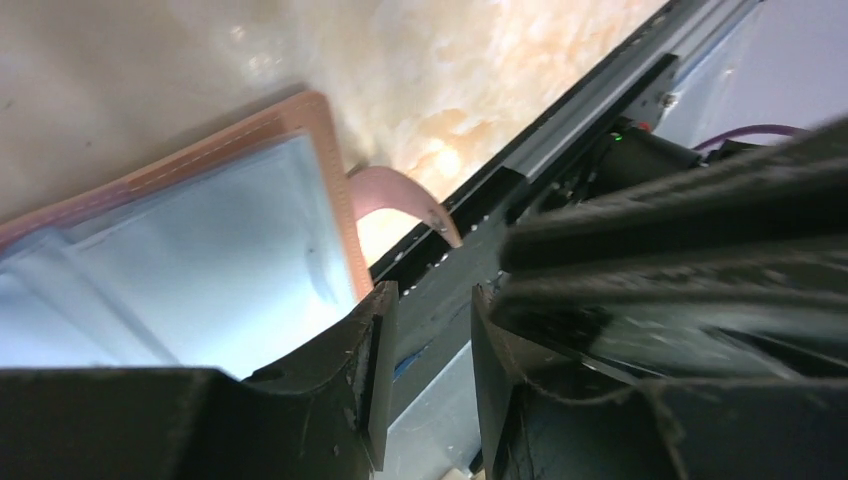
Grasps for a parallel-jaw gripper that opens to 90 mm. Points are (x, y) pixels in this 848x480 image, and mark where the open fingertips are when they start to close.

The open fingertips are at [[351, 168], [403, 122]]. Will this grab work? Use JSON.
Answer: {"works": false, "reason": "misses"}

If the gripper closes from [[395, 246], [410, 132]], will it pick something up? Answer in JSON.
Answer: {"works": false, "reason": "slips"}

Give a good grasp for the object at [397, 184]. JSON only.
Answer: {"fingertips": [[385, 238], [436, 183]]}

